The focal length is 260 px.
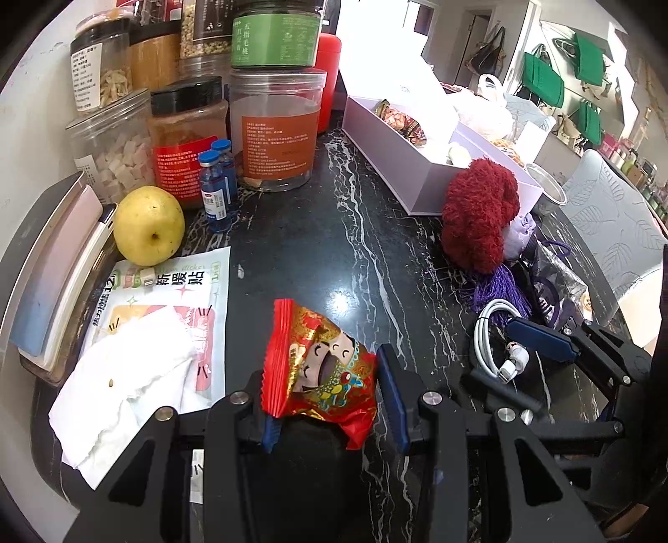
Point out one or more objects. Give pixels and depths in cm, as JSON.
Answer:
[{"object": "red snack packet", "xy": [322, 372], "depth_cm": 9.3}]

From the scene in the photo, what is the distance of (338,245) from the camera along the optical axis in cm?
19.1

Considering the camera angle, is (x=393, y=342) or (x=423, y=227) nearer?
(x=393, y=342)

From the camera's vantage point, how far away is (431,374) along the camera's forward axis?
139 mm

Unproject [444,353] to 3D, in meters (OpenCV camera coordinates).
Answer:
(0.072, 0.046, 0.149)

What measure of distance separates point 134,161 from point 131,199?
0.243ft

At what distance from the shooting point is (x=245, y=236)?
183 millimetres

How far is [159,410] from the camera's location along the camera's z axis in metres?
0.07

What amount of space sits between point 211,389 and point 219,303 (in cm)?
5.2

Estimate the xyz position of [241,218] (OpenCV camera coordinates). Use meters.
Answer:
(-0.074, -0.052, 0.195)

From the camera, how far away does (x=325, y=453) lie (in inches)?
4.19

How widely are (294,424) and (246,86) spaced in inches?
8.84

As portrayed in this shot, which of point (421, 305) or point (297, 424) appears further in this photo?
point (421, 305)

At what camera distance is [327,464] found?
0.339ft

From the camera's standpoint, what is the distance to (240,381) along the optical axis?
0.12 m

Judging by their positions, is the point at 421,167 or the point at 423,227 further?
the point at 423,227

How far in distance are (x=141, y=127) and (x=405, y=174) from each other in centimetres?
25.0

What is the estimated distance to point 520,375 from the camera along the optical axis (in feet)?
0.47
